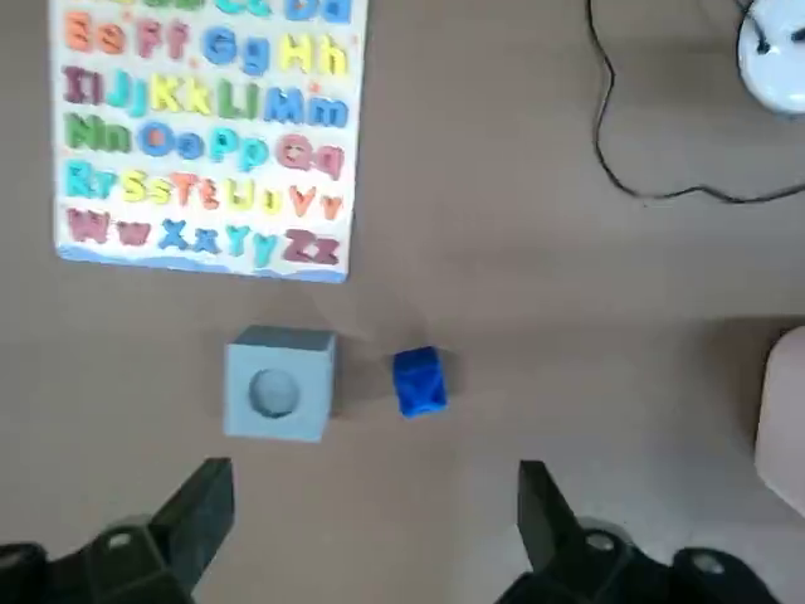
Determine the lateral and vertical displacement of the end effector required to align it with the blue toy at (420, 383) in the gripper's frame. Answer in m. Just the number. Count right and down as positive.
(+0.018, +0.059)

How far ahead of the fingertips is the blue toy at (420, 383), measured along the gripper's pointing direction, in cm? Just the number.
30.5

